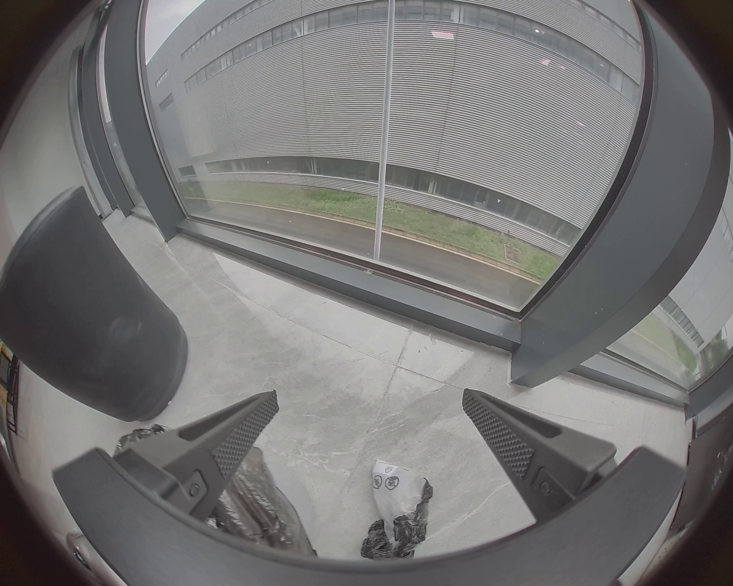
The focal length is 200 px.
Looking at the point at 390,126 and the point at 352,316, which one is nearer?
the point at 390,126

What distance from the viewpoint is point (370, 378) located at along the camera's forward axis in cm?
38.0

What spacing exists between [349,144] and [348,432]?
1.734 feet

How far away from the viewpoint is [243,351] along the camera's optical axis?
40.4cm

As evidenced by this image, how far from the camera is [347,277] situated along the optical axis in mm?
499

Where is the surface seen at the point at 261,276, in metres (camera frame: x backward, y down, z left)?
(-0.555, -0.052, 0.307)

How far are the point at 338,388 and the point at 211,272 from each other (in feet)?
1.865

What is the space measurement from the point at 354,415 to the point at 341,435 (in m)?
0.044

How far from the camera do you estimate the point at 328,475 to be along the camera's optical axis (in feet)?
0.867

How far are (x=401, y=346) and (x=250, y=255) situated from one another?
53.7 cm

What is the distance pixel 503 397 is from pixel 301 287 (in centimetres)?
56.2

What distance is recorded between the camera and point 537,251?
29.3 centimetres

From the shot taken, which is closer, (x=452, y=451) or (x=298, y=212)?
(x=452, y=451)

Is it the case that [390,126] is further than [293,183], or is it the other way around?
[293,183]

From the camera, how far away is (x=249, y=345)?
0.414 m

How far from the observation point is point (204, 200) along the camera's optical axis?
62.6 cm

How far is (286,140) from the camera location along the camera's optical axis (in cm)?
35.4

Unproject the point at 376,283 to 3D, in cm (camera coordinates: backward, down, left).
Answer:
(-48.5, -2.6, -3.0)

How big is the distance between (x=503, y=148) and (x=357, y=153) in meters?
0.250

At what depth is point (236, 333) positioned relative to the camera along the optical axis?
0.432 m

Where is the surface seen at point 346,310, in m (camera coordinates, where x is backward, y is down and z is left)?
(-0.484, 0.041, 0.044)
